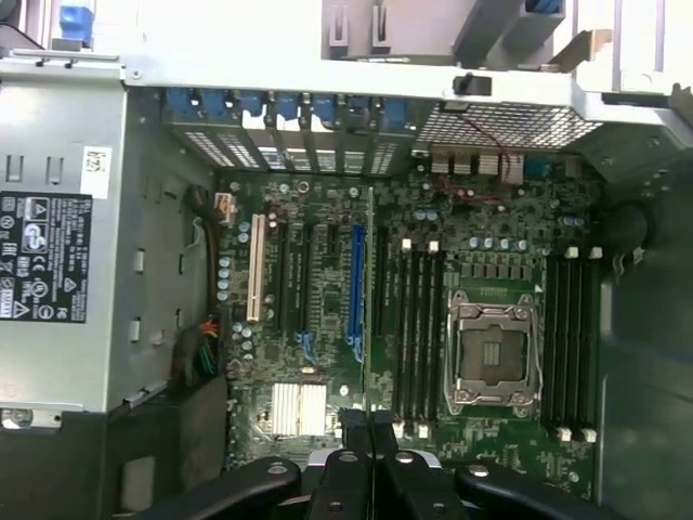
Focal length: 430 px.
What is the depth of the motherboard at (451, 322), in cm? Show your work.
True size ≈ 31.1 cm
Edges: (221, 317), (596, 326)
Size in the image = sqrt((596 - 221)^2 + (326 - 317)^2) = 375 px
Distance from the camera = focal length * true size / size in the image = 430 * 31.1 / 375 = 35.7 cm
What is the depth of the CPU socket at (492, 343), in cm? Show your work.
True size ≈ 8.2 cm
Edges: (491, 404), (494, 305)
Size in the image = sqrt((494 - 491)^2 + (404 - 305)^2) = 99 px
Distance from the camera = focal length * true size / size in the image = 430 * 8.2 / 99 = 35.6 cm
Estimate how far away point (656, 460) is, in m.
0.288
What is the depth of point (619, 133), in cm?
26.3
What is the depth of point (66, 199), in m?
0.211
